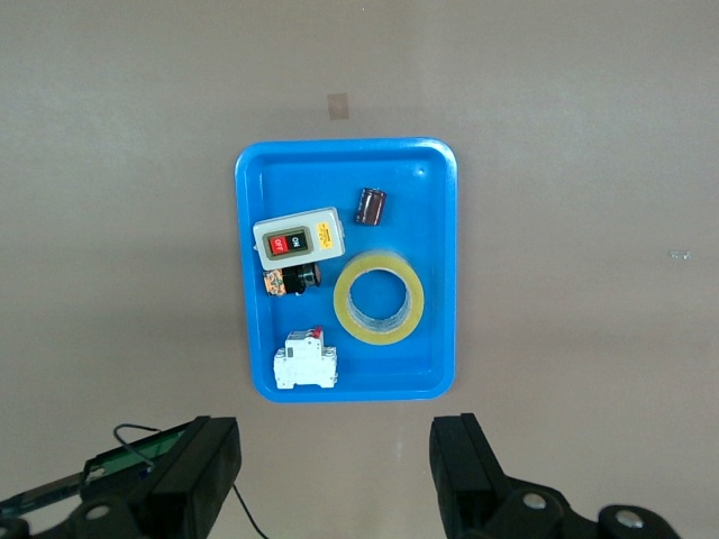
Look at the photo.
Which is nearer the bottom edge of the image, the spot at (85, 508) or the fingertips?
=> the spot at (85, 508)
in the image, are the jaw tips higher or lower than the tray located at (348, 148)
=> lower
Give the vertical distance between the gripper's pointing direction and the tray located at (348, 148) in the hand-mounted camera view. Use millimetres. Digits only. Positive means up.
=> 178
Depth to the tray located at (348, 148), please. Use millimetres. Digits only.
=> 508
